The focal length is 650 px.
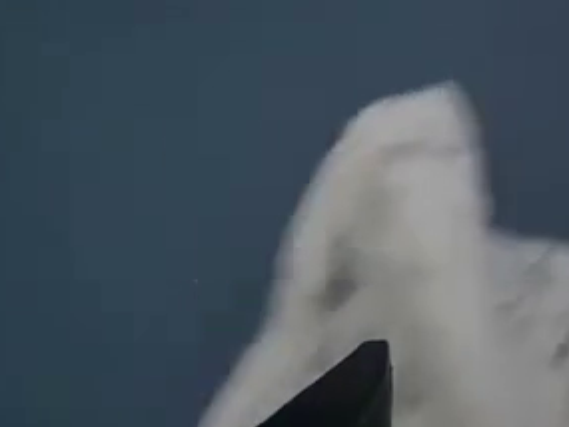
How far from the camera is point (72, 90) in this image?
0.258 metres

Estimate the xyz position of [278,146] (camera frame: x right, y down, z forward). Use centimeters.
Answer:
(-0.1, -2.2, 22.7)

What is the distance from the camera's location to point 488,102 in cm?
21.4

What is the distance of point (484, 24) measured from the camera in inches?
8.95

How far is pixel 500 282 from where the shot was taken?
18.2 cm

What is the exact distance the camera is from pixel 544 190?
196mm

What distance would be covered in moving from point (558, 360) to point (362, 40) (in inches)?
5.22

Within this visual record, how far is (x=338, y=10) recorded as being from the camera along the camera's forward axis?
0.801ft

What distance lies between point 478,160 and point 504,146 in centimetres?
1.0

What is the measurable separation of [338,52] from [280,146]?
42 mm

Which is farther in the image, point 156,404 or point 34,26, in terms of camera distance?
point 34,26

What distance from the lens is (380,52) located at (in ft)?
0.763

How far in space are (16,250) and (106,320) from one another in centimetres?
4.3

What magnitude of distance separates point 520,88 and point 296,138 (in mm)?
78

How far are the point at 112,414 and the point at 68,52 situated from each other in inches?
5.43

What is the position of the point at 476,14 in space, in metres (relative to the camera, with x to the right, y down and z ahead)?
(0.069, -0.072, 0.230)

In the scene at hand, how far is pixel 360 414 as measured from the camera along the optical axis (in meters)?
0.077

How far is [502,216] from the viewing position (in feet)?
0.642

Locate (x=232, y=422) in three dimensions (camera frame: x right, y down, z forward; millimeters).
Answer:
(-14, 57, 180)
